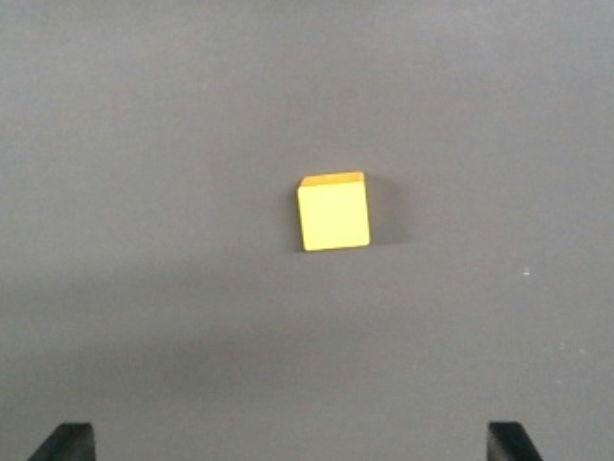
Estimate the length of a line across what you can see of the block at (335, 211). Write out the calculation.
Physical span: about 5.2 cm
Edge pixels: (299, 215), (368, 208)
Span in the image = sqrt((368 - 299)^2 + (215 - 208)^2) = 69 px
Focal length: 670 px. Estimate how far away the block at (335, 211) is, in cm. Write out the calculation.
Distance from the camera = focal length * physical span / span in the image = 670 * 5.2 / 69 = 50.5 cm
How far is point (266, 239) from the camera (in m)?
0.568
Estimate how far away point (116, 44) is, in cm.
54.2
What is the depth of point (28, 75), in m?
0.550
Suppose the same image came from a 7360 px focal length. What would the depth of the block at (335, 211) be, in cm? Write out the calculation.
Distance from the camera = focal length * physical span / span in the image = 7360 * 5.2 / 69 = 554.7 cm
